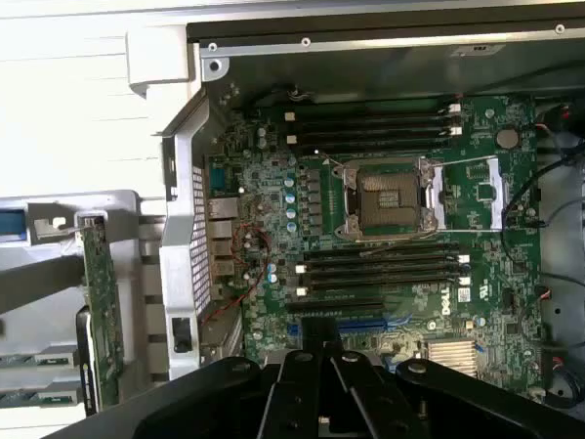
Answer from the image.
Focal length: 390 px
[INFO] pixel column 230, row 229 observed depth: 333 mm
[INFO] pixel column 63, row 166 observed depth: 372 mm
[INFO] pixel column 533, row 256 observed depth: 368 mm
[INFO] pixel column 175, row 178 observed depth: 223 mm
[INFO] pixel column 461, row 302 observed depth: 368 mm
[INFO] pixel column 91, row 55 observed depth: 370 mm
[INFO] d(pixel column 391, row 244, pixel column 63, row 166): 327 mm
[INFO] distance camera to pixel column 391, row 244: 362 mm
